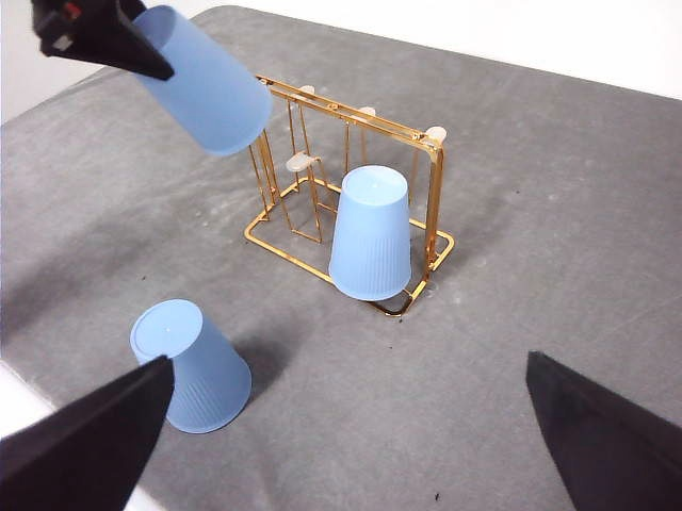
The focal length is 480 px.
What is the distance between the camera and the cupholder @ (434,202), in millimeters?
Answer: 444 mm.
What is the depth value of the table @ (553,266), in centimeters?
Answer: 51.4 cm.
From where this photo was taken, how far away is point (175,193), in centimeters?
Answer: 65.4 cm.
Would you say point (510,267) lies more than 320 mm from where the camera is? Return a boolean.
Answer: True
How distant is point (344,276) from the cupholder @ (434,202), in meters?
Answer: 0.107 m.
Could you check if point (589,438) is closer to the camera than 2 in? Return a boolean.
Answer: False
